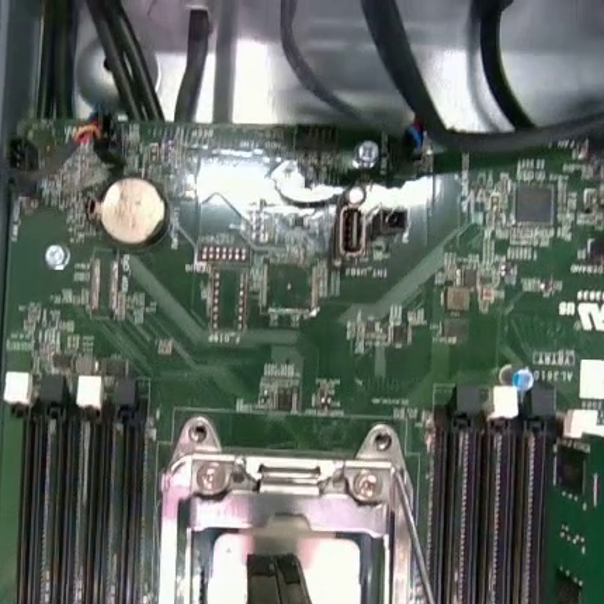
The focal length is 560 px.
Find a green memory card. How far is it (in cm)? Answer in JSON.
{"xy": [578, 561], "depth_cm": 14.7}
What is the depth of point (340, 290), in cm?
17.1
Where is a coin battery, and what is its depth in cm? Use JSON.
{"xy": [132, 212], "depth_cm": 16.6}
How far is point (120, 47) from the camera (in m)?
0.18
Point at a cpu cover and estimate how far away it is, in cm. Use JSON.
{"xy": [285, 485], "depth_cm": 16.4}
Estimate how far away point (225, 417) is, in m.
0.17
